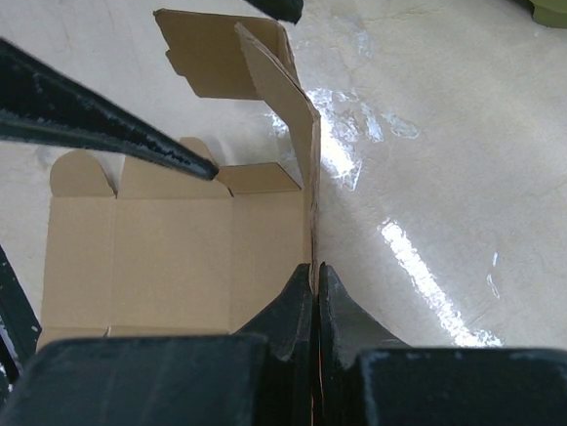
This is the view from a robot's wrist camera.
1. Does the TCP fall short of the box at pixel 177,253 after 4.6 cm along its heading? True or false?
true
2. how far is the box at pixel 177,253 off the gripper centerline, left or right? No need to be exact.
left by 11 cm
